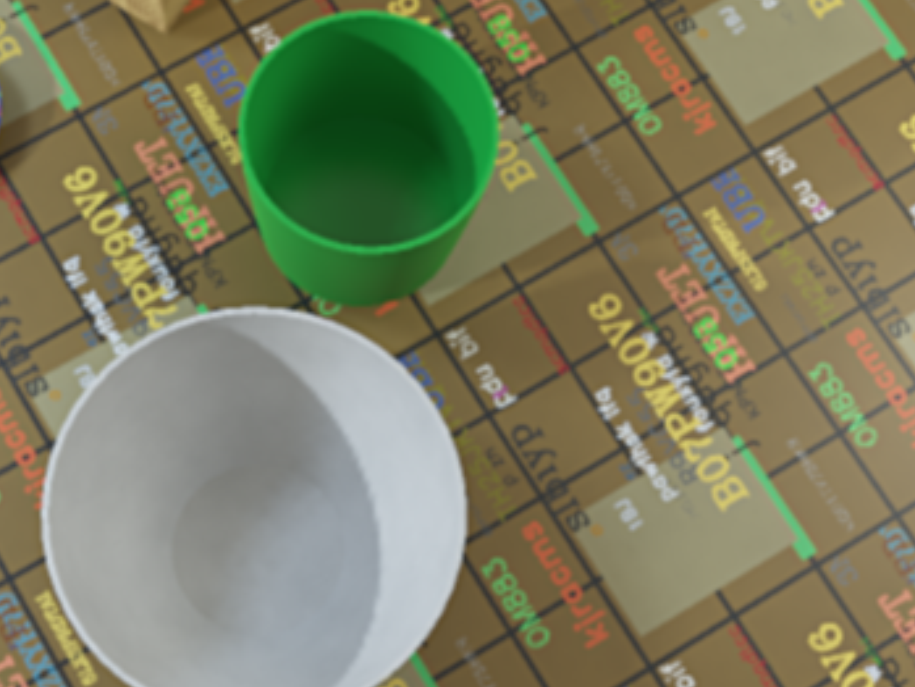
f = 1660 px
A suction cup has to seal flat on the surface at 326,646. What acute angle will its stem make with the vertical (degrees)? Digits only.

53

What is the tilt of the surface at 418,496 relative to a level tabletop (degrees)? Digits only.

64

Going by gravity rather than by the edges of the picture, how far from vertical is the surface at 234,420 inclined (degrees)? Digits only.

37

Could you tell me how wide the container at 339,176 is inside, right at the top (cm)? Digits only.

10.7

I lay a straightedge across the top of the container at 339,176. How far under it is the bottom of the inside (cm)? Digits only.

8.8

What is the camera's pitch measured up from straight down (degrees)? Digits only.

18

